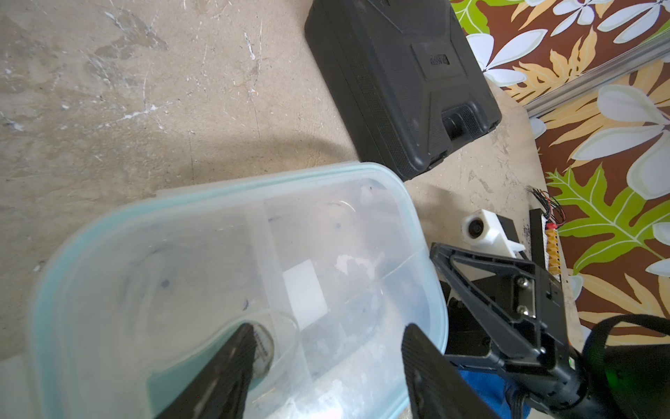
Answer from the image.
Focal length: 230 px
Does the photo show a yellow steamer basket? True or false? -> false
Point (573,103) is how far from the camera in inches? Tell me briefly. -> Point (573,103) sits about 23.7 in away.
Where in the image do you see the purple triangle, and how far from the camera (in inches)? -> I don't see any purple triangle in this image.
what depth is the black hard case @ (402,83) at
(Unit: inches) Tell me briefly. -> Its depth is about 8.5 in.
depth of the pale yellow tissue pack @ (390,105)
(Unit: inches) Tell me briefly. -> No pale yellow tissue pack in view, so I can't say.
